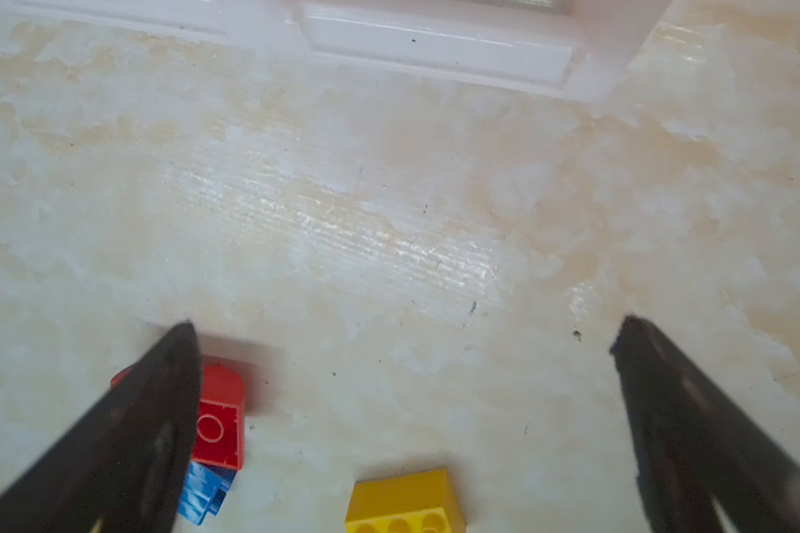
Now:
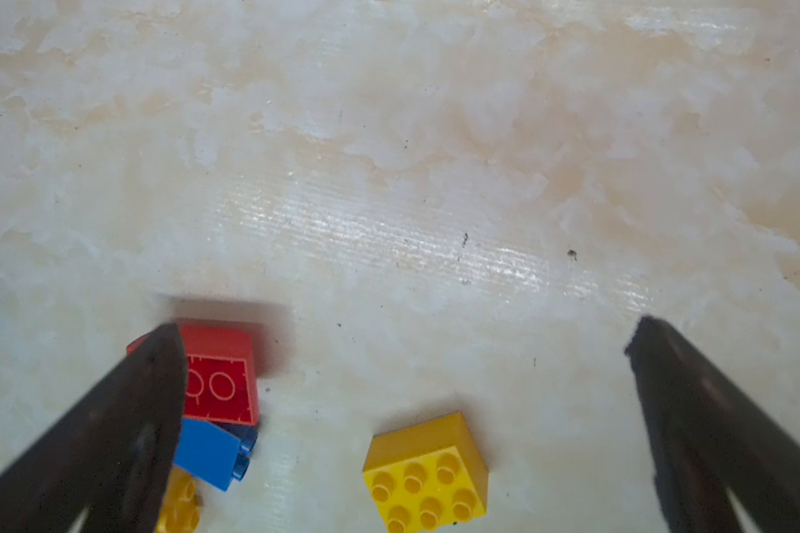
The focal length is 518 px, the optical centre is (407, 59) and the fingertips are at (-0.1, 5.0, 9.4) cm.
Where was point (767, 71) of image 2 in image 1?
[788, 190]
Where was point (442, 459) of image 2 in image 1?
[428, 519]
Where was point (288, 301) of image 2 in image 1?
[284, 345]
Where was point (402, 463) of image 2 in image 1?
[387, 518]
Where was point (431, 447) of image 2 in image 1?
[418, 505]
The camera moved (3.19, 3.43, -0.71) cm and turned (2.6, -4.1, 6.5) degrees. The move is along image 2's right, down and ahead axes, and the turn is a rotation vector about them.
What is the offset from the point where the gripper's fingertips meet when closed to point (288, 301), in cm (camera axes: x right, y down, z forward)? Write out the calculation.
Same point in image 1: (284, 345)
Lens distortion: small
Corrected for the turn = (284, 345) rotated by (-2.6, 4.1, -6.5) degrees = (354, 383)
Shift in y = 383 - 301 = 82 px
Pixels from centre = 383 - 59 = 324 px
Depth = (focal length × move down - pixels from centre × move ahead) / shift = (518 × 3.43 - 324 × (-0.71)) / 82 = (1776.74 - (-230.04)) / 82 = 2006.78 / 82 = 24.5 cm
Right of the camera ≈ -5.6 cm
Down from the camera ≈ 10.8 cm
From the fingertips = (right, down, depth) - fingertips = (-5.6, 10.8, 24.5) - (-0.1, 5.0, 9.4) = (-5.5, 5.8, 15.1) cm
Is that point where the fingertips would close? no
